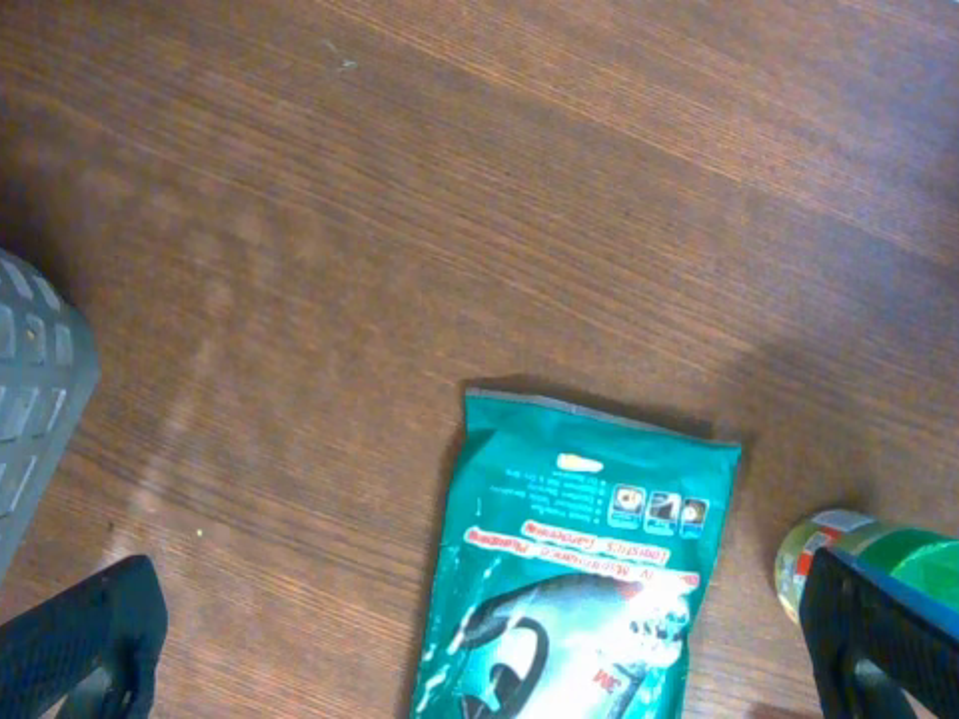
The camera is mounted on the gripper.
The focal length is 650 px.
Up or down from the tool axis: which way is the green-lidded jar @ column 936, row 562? down
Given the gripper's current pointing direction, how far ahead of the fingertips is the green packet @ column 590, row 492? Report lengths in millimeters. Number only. 181
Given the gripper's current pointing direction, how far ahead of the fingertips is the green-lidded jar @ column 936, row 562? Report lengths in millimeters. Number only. 124
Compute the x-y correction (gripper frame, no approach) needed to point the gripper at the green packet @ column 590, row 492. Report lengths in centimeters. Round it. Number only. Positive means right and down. [5, 12]
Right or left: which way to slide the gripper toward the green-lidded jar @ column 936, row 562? right
